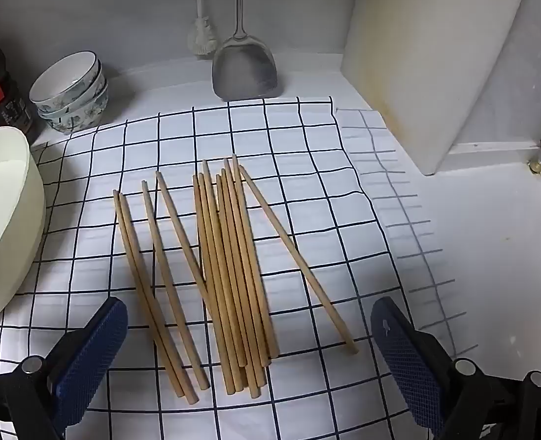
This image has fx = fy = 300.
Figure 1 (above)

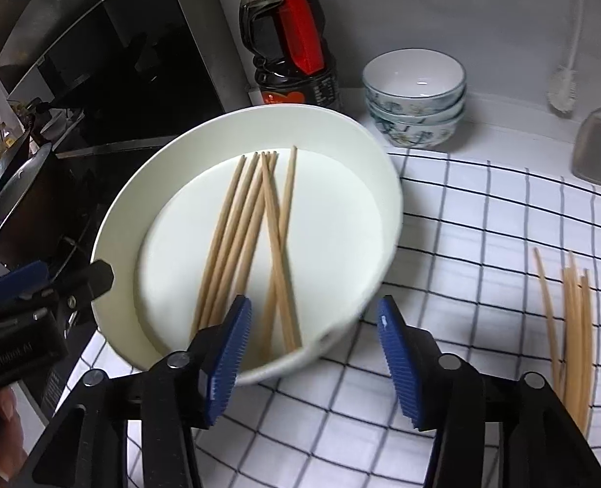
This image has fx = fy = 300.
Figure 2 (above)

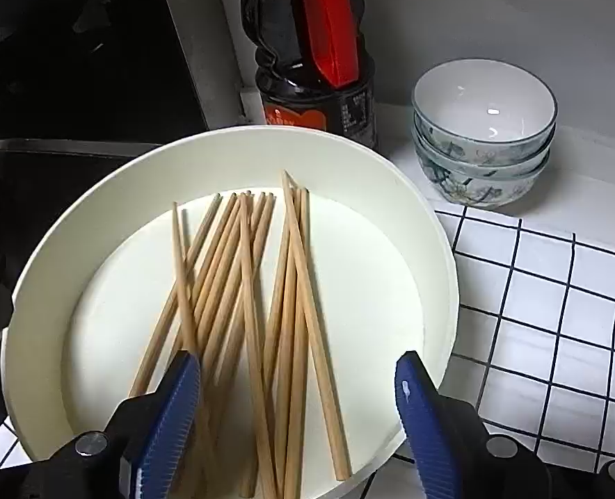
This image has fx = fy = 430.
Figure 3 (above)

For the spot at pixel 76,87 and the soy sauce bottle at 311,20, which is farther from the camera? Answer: the spot at pixel 76,87
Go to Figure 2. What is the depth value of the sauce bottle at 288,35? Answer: 264 millimeters
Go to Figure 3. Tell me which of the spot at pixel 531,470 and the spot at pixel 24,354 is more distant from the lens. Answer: the spot at pixel 24,354
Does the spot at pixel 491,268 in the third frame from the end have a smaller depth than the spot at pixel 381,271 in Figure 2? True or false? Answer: false
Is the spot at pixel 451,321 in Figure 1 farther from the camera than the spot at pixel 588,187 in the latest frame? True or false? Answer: false
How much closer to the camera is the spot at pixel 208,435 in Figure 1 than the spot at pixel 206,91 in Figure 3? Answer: 211 millimeters
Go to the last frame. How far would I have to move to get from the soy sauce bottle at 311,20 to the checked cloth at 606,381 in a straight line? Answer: 334 millimeters
